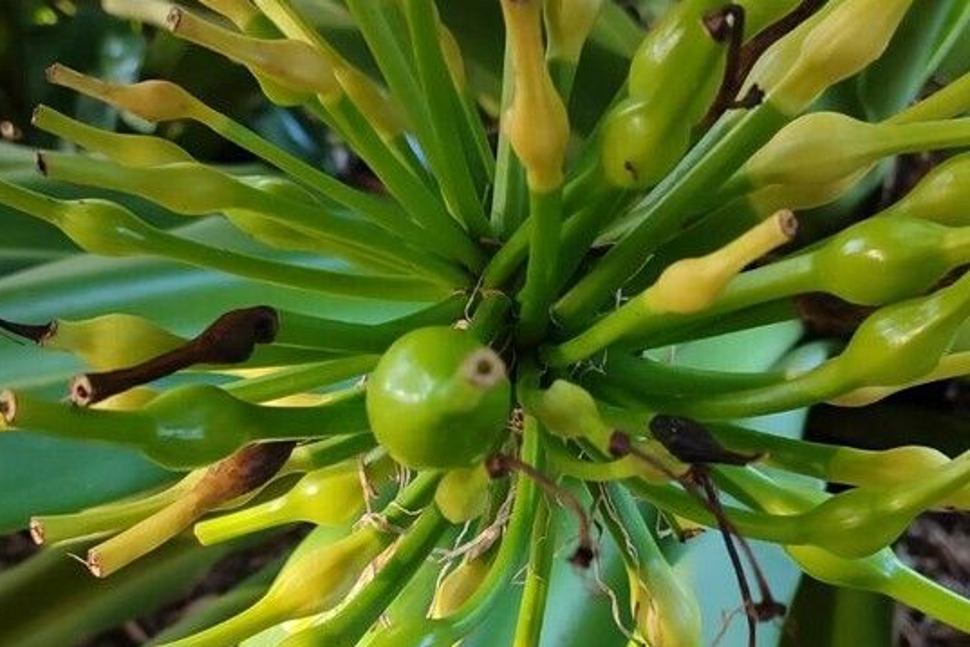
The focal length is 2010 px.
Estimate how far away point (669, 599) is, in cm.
57.8
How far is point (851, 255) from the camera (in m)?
0.502
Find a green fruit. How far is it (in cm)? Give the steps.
Location: (439, 398)
Endpoints: (378, 438), (501, 360)
Size in the image = √((501 − 378)² + (438 − 360)²) = 146 px
Real size ≈ 3.4 cm
Depth = focal length × real size ÷ size in the image = 2010 × 3.4 ÷ 146 = 46.8 cm
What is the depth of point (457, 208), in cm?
61.7
